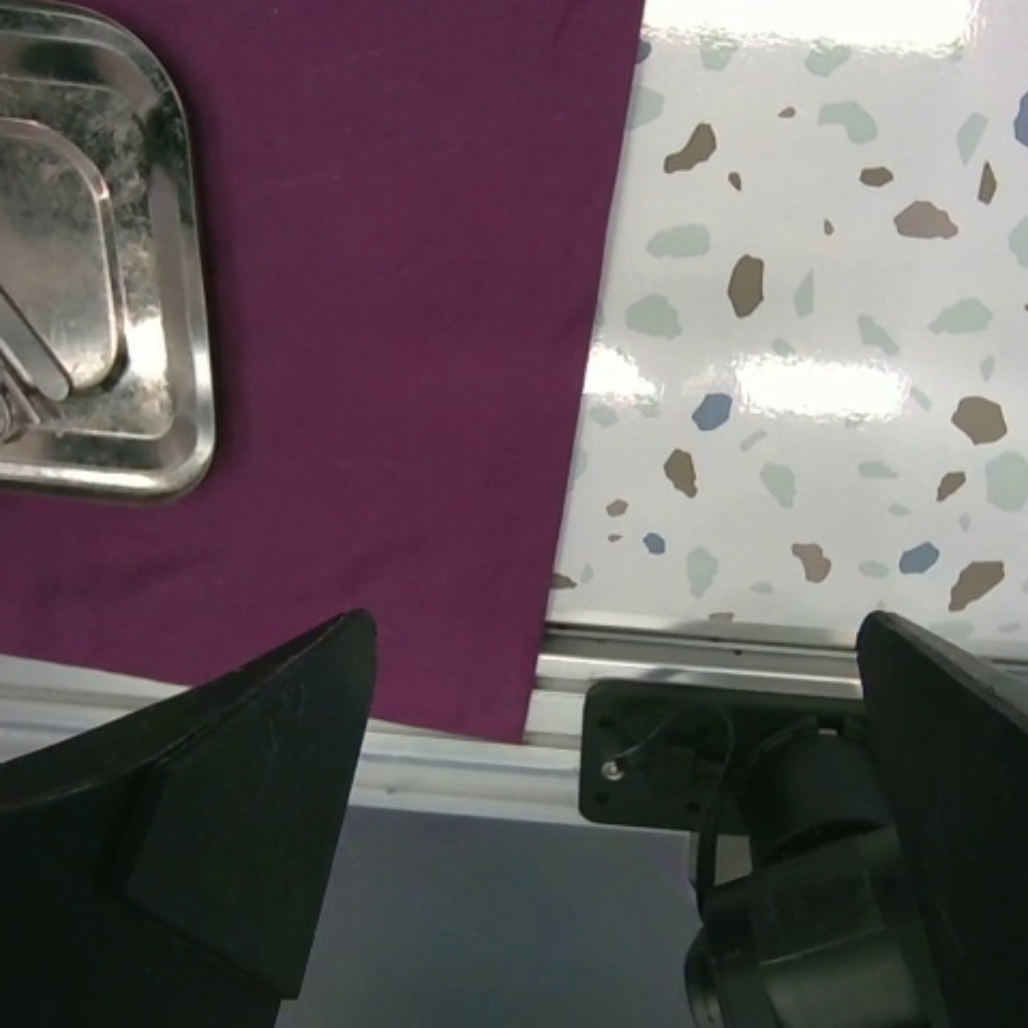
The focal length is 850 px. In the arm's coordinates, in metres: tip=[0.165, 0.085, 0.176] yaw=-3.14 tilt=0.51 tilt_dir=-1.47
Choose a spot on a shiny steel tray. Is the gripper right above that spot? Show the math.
Shiny steel tray: at (56, 161)
Spot straight below the gripper: (646, 409)
Offset right in the picture ≈ -0.198 m
Offset up in the picture ≈ 0.084 m
Picture right, in the arm's axes = (cos(yaw), sin(yaw)) = (cos(-3.14), sin(-3.14)) = (-1.000, -0.002)
Picture up, in the arm's axes = (-sin(yaw), cos(yaw)) = (0.002, -1.000)
Move = offset right × picture right + offset up × picture up = -0.198 × (-1.000, -0.002) + 0.084 × (0.002, -1.000) = (0.198, -0.084) m
Target = tip + move = (0.165, 0.085) + (0.198, -0.084) = (0.363, 0.001) m
Length of the move = √(0.198² + (-0.084)²) = 0.215 m
Lined up (within 0.02 m)? 0.215 ≥ 0.02, so no
